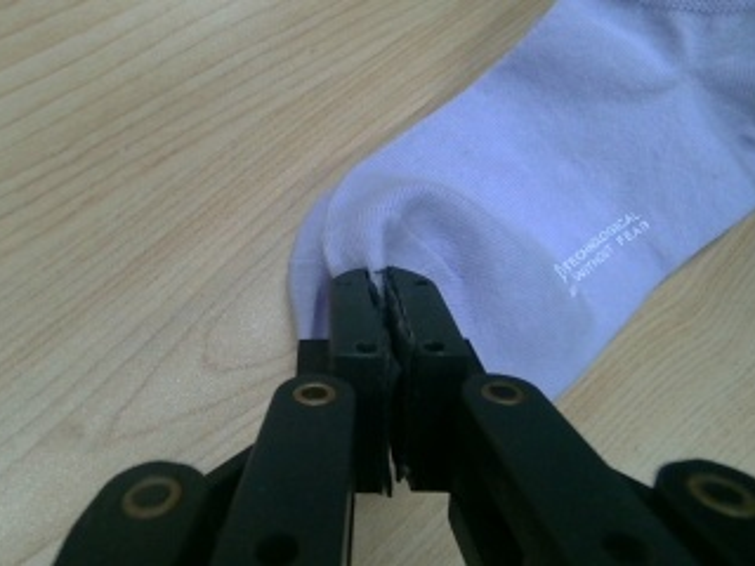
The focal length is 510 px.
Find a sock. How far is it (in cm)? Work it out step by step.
Location: (638, 126)
Edge pixels: (468, 90), (651, 289)
Span in pixels = sqrt((651 - 468)^2 + (289 - 90)^2) = 270 px
Real span ≈ 8.2 cm
Depth = focal length * real span / span in pixels = 510 * 8.2 / 270 = 15.5 cm
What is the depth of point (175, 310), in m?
0.136
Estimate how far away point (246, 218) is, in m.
0.147
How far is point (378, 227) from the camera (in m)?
0.116
